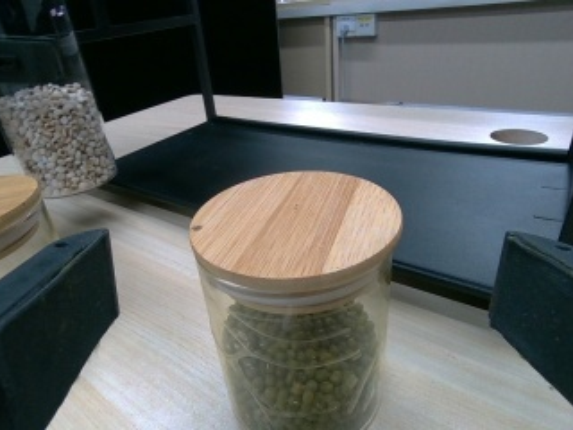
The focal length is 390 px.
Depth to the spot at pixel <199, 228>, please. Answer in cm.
12.1 cm
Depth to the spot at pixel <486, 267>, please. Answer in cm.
22.8 cm
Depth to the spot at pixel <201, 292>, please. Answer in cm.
23.2 cm
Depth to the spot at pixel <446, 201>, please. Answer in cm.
29.6 cm
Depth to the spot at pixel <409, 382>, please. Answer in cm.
17.0 cm
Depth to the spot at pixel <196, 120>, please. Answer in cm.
60.1 cm
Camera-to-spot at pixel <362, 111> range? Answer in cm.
56.2 cm
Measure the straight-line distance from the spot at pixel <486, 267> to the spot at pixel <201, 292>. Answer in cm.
16.6 cm
